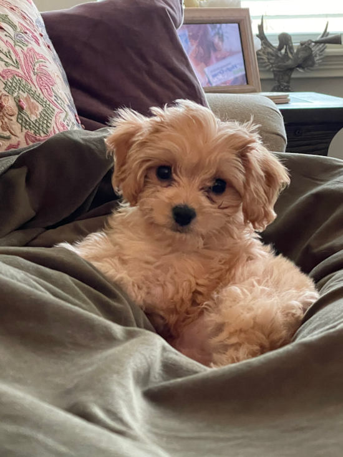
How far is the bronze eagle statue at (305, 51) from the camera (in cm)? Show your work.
Opposite edges: (256, 35), (340, 35)
True size ≈ 18.8 cm
Size in pixels = 340 - 256 = 84 px
Focal length ≈ 530 px
Depth = focal length * true size / size in pixels = 530 * 18.8 / 84 = 118.6 cm
